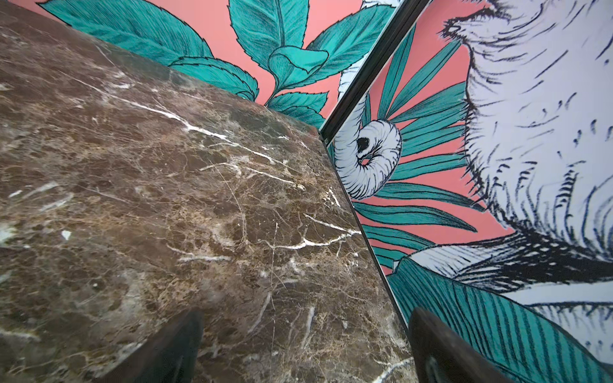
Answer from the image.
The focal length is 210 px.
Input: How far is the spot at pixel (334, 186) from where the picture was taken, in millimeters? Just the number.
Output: 426
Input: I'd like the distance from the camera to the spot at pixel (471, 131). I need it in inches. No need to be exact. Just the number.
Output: 13
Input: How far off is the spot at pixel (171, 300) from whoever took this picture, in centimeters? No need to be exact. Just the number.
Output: 18
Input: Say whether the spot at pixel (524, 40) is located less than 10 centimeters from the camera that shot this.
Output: no
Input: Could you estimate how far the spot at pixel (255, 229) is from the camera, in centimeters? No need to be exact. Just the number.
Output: 27
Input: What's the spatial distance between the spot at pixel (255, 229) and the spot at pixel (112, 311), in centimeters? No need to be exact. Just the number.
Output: 14
